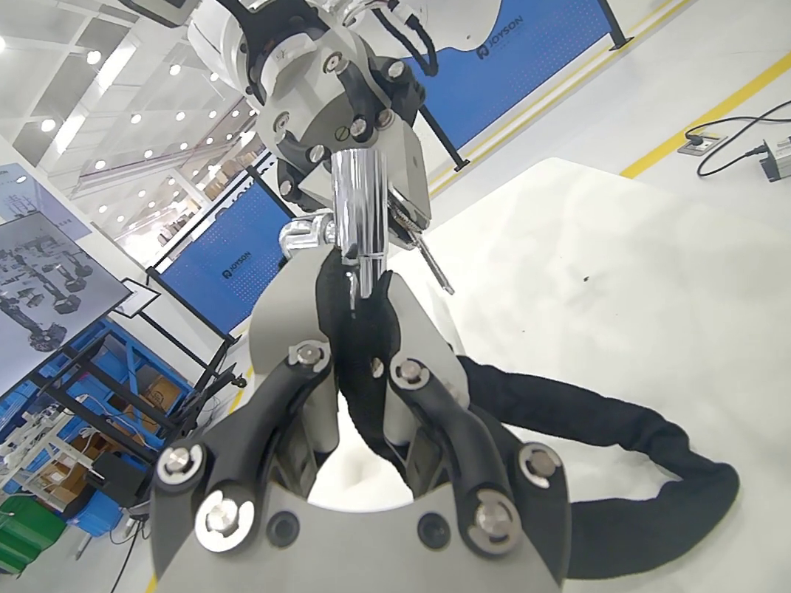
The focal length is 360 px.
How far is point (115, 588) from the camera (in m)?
1.693
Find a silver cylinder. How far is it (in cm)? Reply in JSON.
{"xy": [361, 197], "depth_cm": 11.3}
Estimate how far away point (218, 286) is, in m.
3.658
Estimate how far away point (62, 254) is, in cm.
235.4
